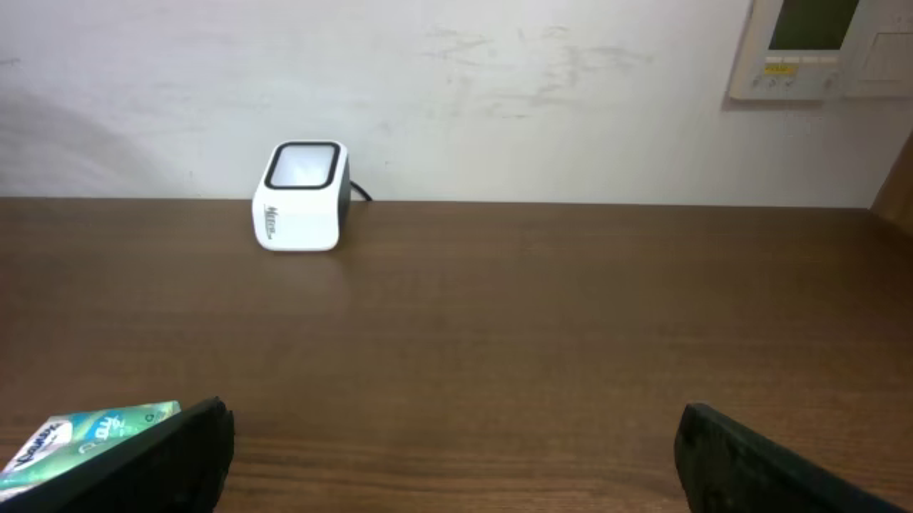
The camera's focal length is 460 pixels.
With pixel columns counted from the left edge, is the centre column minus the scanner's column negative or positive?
Positive

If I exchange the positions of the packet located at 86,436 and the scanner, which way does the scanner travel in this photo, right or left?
Left

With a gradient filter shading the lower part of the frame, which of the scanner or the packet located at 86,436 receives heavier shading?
The packet

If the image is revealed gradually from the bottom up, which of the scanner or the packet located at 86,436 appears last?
The scanner

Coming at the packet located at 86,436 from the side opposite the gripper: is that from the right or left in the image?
Left

